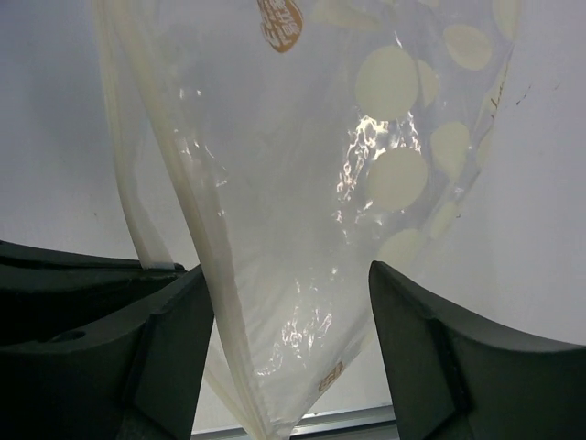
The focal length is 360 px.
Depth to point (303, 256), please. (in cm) 32.9 cm
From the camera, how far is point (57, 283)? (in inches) 4.3 in
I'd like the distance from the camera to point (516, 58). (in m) 0.334 m
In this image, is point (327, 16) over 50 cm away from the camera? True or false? false
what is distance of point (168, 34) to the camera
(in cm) 28.3 cm
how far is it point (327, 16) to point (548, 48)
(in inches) 8.6 in
